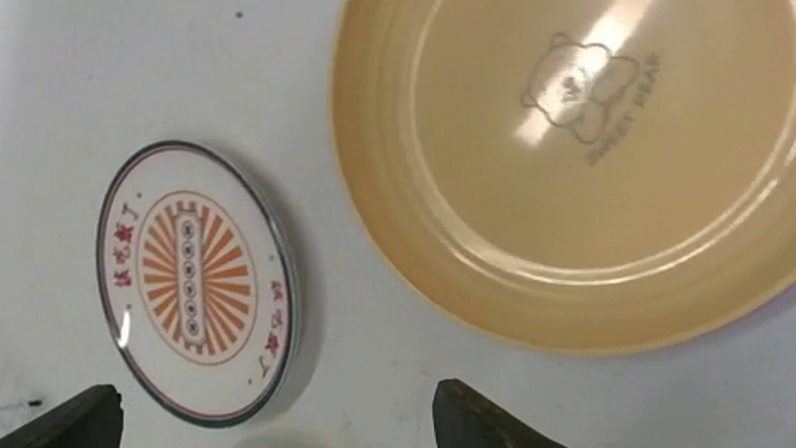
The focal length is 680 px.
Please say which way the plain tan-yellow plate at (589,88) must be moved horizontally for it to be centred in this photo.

Left

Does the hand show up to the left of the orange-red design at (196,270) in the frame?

No

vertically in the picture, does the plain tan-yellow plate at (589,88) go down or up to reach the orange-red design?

Down

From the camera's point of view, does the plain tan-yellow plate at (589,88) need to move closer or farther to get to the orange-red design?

Farther

